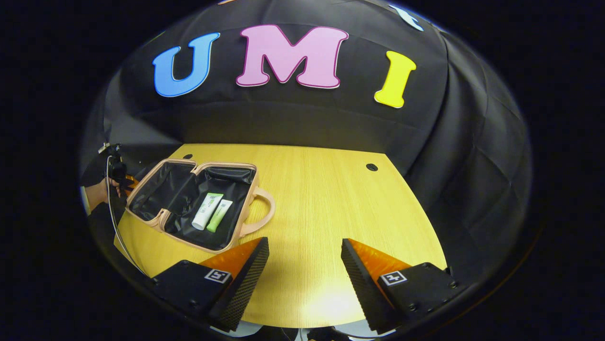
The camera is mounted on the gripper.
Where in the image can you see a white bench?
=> I can't answer that: there isn't a white bench in the photo.
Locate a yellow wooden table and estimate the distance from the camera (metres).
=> <332, 200>, 0.459 metres
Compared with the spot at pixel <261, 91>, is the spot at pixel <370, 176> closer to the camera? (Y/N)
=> N.
